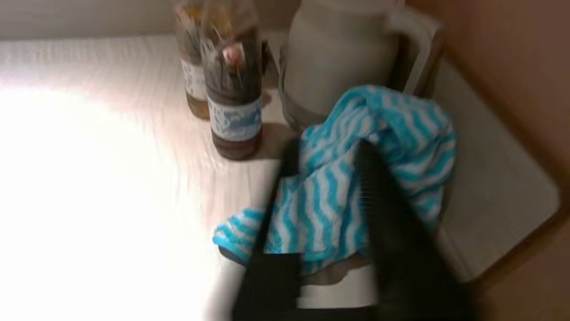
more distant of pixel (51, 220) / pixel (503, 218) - pixel (51, 220)
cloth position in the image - (327, 199)
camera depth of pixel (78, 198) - 16.0 inches
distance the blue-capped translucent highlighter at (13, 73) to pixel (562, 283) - no blue-capped translucent highlighter in this image
